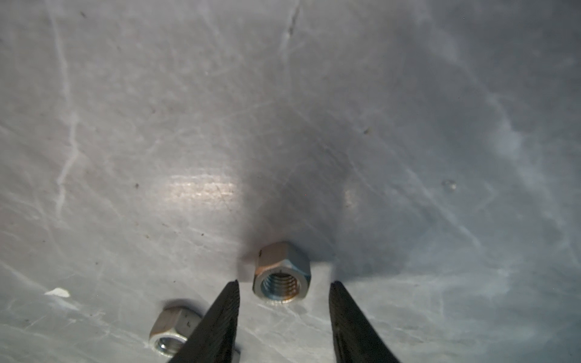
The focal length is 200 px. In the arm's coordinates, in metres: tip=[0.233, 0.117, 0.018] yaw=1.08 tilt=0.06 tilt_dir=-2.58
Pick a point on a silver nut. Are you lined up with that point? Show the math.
Silver nut: pixel (283, 265)
Going straight down, the gripper lands at: (281, 292)
Gap right in the picture ≈ 0.001 m
Gap up in the picture ≈ 0.021 m
Picture right, in the arm's axes = (cos(yaw), sin(yaw)) = (cos(1.08), sin(1.08)) = (0.471, 0.882)
Picture up, in the arm's axes = (-sin(yaw), cos(yaw)) = (-0.882, 0.471)
Move = gap right * picture right + gap up * picture up = 0.001 * (0.471, 0.882) + 0.021 * (-0.882, 0.471) = (-0.018, 0.011) m
Target = tip + move = (0.233, 0.117) + (-0.018, 0.011) = (0.215, 0.128) m
Length of the move = sqrt((-0.018)^2 + 0.011^2) = 0.021 m
Lined up (within 0.02 m)? 0.021 >= 0.02, so no
